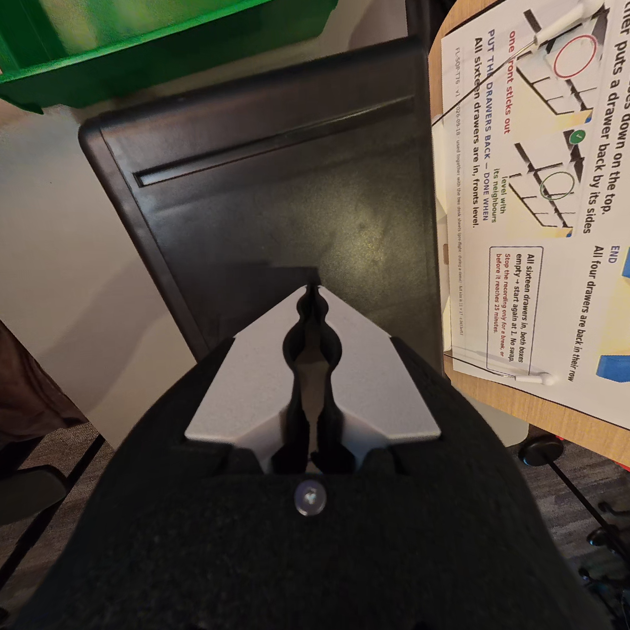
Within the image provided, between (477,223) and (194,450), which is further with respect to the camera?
(477,223)

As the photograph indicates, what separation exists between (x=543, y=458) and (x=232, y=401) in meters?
2.210

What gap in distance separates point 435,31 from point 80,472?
1.195 metres

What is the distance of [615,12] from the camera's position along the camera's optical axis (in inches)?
5.01

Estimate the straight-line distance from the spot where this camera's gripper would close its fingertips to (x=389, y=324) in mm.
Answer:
55

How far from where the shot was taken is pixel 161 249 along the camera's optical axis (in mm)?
135

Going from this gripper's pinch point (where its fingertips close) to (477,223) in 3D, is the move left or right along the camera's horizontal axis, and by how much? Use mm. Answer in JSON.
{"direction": "right", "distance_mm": 131}

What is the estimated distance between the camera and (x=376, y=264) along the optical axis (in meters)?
0.152

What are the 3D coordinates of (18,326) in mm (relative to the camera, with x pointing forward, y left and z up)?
(354, 398, -16)

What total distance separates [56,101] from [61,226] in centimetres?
13.3

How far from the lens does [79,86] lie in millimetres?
222

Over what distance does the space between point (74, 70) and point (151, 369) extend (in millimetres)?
343

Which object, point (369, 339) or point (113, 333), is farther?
point (113, 333)

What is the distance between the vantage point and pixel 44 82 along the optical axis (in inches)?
7.92

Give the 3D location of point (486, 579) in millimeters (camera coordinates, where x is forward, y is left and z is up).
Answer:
(40, -26, -40)

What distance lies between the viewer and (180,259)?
13.8 centimetres

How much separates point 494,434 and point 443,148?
0.219 meters

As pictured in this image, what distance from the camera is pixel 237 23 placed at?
0.200 m

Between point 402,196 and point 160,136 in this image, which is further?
point 402,196

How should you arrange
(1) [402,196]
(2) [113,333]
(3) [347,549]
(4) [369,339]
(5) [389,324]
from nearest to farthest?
(3) [347,549], (4) [369,339], (1) [402,196], (5) [389,324], (2) [113,333]

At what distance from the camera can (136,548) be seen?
4.3 centimetres

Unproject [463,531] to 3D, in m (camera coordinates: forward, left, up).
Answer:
(0.045, -0.025, -0.037)

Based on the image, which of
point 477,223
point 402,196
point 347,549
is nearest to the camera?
point 347,549

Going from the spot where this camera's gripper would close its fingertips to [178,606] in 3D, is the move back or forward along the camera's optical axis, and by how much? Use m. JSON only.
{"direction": "back", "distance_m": 0.114}

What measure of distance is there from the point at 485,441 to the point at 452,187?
8.36 inches

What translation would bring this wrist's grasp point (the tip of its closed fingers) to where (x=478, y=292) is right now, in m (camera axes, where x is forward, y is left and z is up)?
(0.084, -0.147, 0.005)

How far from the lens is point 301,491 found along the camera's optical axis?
5.1cm
